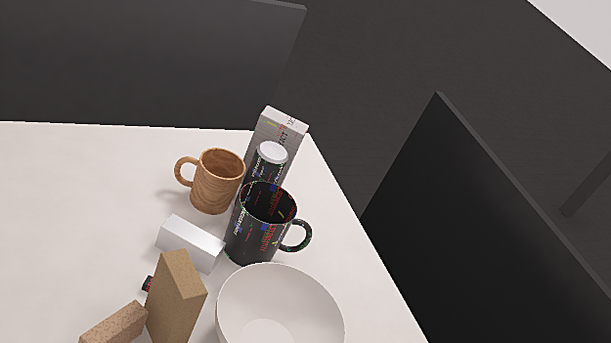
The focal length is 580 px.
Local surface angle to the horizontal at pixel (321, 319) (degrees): 54°
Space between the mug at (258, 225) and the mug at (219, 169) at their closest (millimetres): 30 mm
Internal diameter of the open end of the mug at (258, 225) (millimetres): 89 mm
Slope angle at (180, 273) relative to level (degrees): 0°
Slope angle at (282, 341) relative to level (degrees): 0°
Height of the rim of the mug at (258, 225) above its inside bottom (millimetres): 102 mm
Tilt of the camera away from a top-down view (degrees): 53°
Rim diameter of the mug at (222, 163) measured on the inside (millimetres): 69 mm
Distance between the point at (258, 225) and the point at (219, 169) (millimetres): 183 mm
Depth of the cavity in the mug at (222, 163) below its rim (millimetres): 80 mm
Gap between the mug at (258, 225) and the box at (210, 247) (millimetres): 17 mm
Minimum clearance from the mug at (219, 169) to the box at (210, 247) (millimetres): 71 mm
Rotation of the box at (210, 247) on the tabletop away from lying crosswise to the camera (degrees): 21°
